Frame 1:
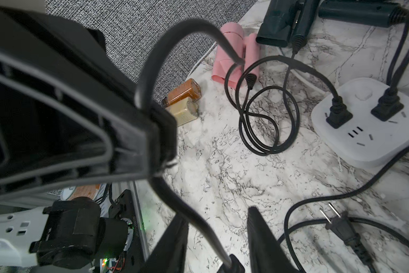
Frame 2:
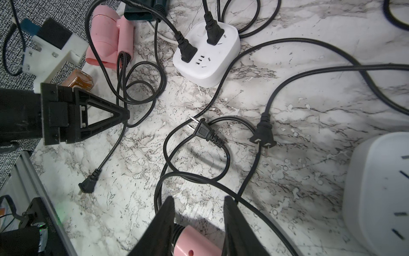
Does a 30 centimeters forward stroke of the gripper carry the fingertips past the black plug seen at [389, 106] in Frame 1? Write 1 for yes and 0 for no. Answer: 1
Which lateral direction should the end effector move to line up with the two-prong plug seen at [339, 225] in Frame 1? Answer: Right.
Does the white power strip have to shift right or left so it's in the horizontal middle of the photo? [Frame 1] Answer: Left.
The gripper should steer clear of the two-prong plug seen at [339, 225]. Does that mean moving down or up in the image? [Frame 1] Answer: Up.
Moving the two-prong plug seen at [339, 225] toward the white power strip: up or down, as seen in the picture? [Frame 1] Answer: Up.
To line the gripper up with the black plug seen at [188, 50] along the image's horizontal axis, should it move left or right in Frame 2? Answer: Left.
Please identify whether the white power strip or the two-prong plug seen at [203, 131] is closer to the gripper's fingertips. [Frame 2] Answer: The two-prong plug.
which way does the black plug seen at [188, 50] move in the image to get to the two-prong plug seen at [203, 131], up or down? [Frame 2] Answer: Down.
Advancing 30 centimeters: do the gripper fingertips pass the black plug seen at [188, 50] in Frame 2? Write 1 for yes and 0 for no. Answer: 1
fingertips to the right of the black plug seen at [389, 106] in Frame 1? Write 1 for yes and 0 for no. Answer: 0
